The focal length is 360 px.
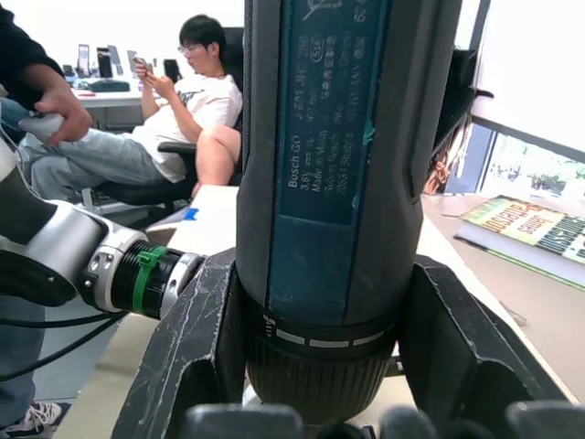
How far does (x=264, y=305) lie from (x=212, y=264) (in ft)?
0.05

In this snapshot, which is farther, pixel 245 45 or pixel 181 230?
pixel 181 230

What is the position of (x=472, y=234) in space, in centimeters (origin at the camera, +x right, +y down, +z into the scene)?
(25.6, 2.1, 52.3)

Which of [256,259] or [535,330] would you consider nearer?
[256,259]

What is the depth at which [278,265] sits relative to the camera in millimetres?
67

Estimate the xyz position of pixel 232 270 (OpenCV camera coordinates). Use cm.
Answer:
(-1.4, 1.1, 7.7)

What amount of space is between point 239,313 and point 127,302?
22.3 cm

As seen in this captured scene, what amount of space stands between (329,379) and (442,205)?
63.8cm

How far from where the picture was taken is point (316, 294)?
6.7 centimetres

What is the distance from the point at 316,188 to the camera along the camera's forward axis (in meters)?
0.06

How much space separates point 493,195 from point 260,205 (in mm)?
763

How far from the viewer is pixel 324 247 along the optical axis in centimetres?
6.3

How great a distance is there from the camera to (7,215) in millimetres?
236

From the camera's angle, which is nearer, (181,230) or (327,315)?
(327,315)

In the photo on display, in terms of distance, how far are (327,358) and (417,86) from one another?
0.05 metres

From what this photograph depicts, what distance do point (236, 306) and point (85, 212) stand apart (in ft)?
0.84

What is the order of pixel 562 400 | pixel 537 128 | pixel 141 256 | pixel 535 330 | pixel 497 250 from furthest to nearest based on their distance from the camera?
pixel 537 128
pixel 497 250
pixel 535 330
pixel 141 256
pixel 562 400

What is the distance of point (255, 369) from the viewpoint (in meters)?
0.08

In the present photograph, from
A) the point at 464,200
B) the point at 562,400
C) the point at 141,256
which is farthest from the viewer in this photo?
the point at 464,200

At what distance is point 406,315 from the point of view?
0.08 meters

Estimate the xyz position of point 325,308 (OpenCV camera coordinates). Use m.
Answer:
(0.006, 0.017, 0.067)

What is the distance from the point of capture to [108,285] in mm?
258

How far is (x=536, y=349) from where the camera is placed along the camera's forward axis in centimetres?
33.0
